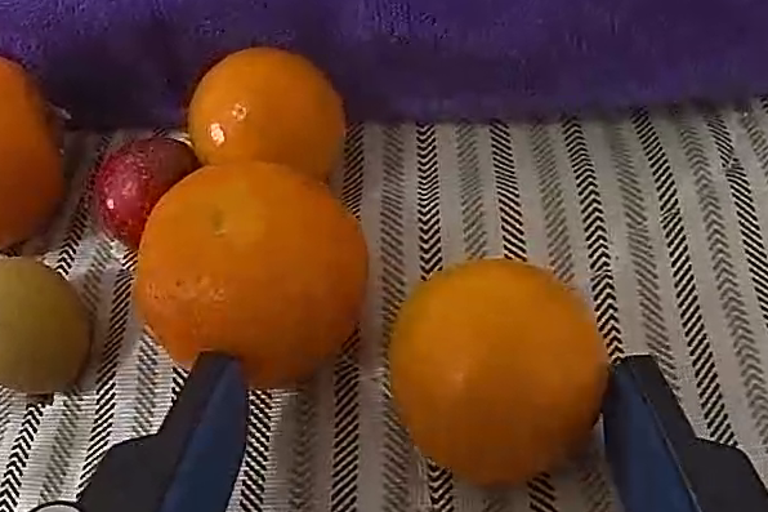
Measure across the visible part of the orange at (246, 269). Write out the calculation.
Actual span ≈ 3.8 cm
Endpoints: (142, 239), (362, 303)
Span in pixels = √((362 − 142)² + (303 − 239)²) = 229 px
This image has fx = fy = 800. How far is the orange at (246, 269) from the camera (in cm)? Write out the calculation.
Depth = focal length × actual span / span in pixels = 800 × 3.8 / 229 = 13.3 cm
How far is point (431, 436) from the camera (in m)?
0.110
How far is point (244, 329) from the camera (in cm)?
12.0
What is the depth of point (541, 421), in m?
0.104
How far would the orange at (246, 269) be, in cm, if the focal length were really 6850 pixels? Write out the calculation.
Depth = focal length × actual span / span in pixels = 6850 × 3.8 / 229 = 113.7 cm
